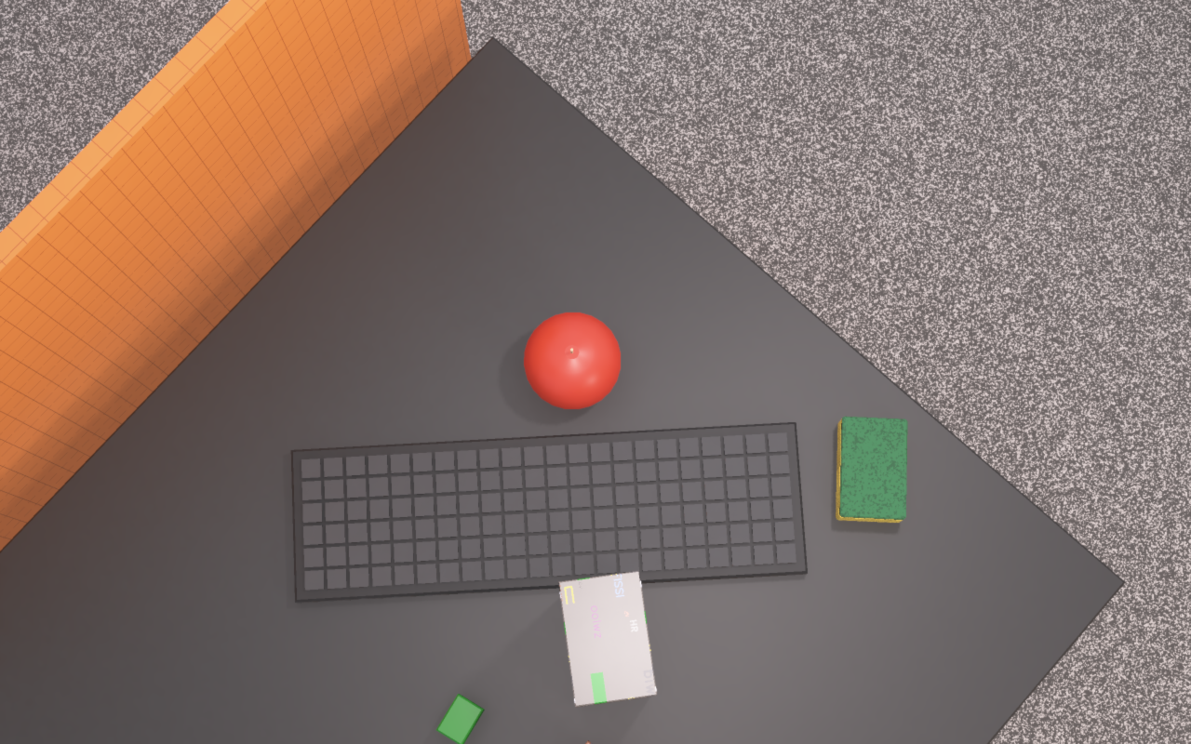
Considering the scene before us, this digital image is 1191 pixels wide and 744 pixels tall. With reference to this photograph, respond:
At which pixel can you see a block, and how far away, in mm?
(460, 719), 1533 mm

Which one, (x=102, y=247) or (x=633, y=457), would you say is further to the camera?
(x=633, y=457)

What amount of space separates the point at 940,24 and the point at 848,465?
3.388 feet

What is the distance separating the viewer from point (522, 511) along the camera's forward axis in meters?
1.575

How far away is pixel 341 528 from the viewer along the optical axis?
1569 mm

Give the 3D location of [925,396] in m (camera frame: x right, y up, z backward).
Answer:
(0.415, -0.031, -2.328)

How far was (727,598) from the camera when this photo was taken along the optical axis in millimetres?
1576

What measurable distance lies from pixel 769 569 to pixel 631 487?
13.6cm

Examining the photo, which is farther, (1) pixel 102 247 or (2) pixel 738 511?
(2) pixel 738 511

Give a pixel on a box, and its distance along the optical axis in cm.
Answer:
(607,639), 140.4 cm

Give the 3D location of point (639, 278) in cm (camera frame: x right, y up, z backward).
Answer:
(3.9, 8.2, -162.6)

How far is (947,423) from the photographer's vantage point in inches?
91.42

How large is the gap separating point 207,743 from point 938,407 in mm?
1113

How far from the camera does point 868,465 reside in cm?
156.5

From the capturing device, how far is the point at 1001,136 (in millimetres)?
2390

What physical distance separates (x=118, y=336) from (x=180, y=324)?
112 mm

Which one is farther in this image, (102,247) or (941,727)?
(941,727)

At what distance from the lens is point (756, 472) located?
1.578 metres

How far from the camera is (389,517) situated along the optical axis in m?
1.572
